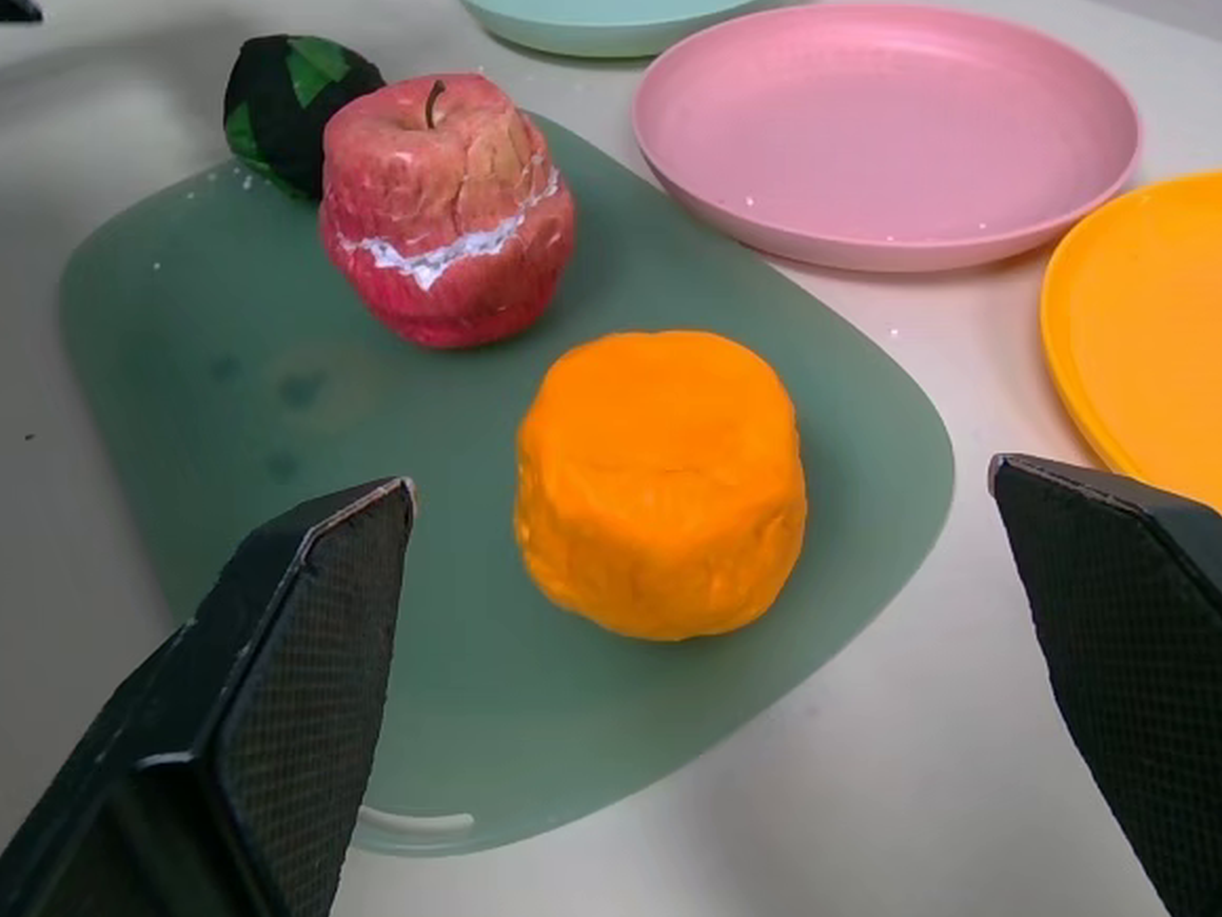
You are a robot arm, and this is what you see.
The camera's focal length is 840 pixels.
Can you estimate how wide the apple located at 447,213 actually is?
Somewhere near 6.9 cm.
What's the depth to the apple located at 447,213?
The apple located at 447,213 sits about 22.8 cm away.
